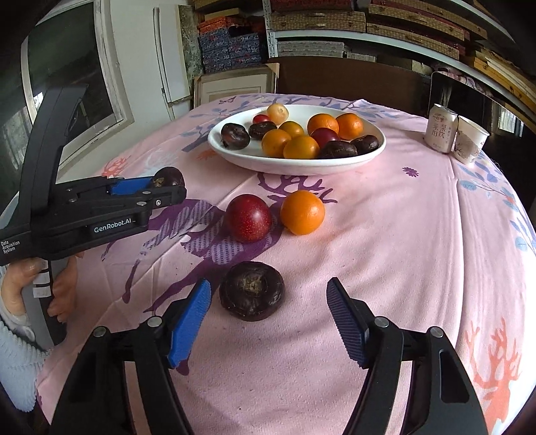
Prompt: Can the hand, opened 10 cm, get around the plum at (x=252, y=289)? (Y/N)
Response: Y

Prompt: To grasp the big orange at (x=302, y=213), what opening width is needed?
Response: 3.5 cm, roughly.

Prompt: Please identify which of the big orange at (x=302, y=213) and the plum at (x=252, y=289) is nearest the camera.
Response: The plum is nearer.

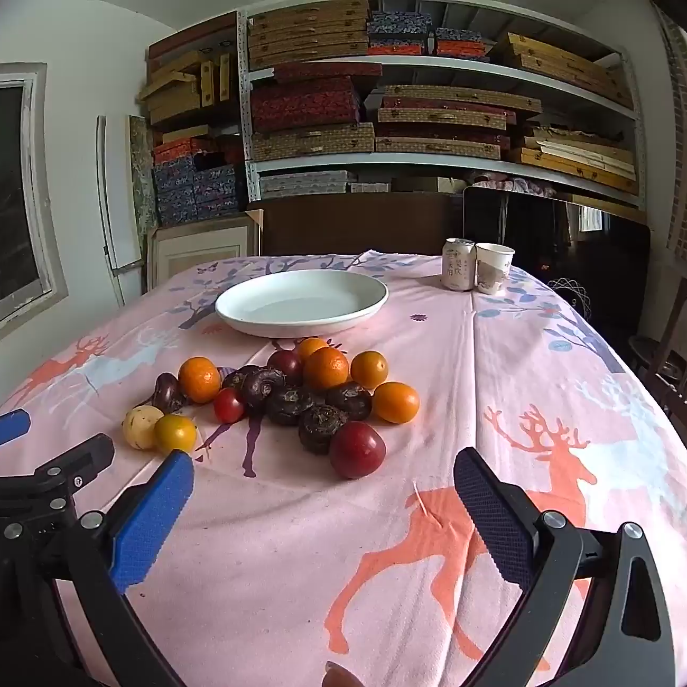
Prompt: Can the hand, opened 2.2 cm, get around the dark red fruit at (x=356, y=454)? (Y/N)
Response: N

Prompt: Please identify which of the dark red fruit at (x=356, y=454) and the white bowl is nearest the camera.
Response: The dark red fruit is nearer.

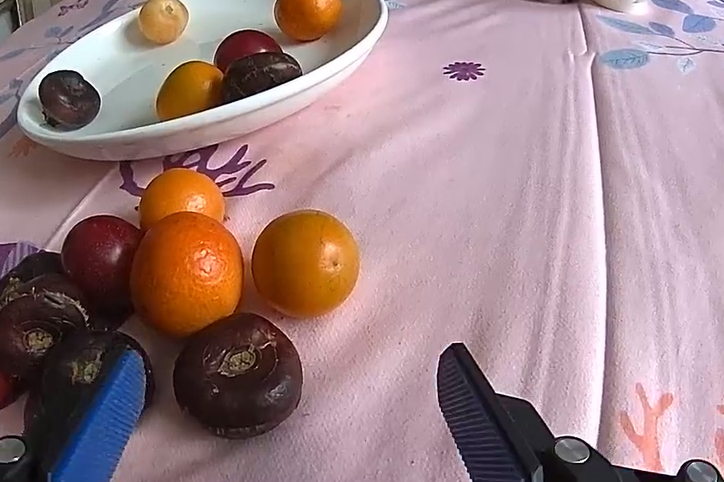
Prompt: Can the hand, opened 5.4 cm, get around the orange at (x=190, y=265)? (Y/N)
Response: Y

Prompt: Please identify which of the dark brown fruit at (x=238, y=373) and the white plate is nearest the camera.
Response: The dark brown fruit is nearer.

